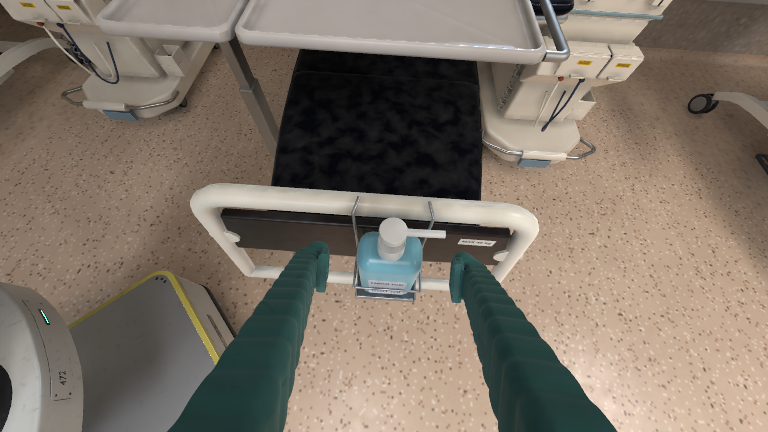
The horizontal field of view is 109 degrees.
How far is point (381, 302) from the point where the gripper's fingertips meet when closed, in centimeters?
85.4

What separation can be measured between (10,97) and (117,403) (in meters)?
2.02

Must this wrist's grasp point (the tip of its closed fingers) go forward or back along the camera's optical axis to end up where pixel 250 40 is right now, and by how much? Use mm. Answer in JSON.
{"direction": "forward", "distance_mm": 143}

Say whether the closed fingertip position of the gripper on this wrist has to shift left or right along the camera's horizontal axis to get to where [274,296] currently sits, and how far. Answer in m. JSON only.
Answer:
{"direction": "left", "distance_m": 0.065}

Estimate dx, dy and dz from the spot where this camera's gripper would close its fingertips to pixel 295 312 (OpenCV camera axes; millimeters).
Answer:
(-48, -11, -165)

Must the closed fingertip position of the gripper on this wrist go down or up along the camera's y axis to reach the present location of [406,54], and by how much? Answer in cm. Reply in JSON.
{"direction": "up", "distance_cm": 31.7}

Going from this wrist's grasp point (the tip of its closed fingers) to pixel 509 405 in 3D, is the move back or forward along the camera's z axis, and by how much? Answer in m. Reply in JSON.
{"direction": "back", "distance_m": 0.204}

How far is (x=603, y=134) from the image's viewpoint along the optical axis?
156.2cm

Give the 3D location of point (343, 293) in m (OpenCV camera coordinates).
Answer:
(-0.163, 0.312, 1.114)

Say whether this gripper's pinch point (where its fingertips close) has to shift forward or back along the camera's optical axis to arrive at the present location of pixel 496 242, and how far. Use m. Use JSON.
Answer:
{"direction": "forward", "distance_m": 0.096}

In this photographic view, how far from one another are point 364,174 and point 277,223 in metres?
0.32

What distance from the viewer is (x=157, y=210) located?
1259 millimetres

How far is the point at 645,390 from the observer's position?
0.99 metres

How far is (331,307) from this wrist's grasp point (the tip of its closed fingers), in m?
0.87

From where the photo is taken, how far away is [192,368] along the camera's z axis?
2.417ft

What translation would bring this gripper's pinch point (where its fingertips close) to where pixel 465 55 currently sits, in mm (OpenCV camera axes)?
(124, -313, 143)

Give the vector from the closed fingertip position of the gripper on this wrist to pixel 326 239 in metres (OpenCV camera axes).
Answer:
(-0.094, -0.021, 0.127)

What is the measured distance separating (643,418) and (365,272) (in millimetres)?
1278

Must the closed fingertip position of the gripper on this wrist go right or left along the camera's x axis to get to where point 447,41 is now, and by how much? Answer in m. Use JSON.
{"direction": "right", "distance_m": 0.100}

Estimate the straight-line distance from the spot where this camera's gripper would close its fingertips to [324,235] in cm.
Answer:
15.1
